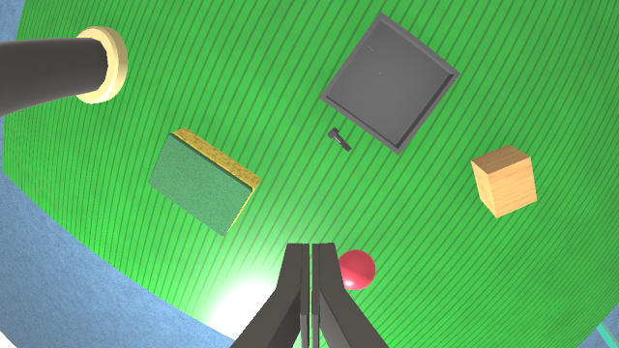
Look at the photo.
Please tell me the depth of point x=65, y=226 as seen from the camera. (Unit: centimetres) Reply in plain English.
The z-distance from the camera to point x=65, y=226 is 39.5 centimetres.
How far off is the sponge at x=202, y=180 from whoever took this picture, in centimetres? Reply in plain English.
The sponge at x=202, y=180 has a depth from the camera of 29.3 centimetres.
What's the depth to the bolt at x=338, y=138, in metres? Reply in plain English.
From where the picture was taken, the bolt at x=338, y=138 is about 0.291 metres away.
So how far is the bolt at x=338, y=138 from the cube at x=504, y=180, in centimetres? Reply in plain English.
The direct distance between the bolt at x=338, y=138 and the cube at x=504, y=180 works out to 15.6 centimetres.
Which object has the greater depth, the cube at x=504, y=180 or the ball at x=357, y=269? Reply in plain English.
Out of the cube at x=504, y=180 and the ball at x=357, y=269, the one further from the camera is the ball.
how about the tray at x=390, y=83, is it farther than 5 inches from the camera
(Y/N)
Y
